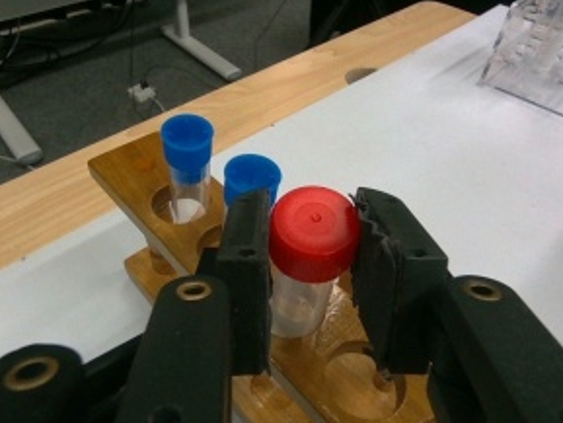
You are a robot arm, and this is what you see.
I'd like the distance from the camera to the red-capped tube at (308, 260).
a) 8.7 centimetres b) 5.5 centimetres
a
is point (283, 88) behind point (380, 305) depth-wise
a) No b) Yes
b
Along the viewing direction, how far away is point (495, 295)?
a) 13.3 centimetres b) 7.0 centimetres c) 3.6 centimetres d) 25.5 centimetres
b
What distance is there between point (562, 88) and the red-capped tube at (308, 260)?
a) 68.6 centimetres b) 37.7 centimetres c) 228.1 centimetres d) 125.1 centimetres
b
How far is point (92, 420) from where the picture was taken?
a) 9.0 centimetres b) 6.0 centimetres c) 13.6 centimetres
b
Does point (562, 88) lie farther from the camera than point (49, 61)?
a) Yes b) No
b
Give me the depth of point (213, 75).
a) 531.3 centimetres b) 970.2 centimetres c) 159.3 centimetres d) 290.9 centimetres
c
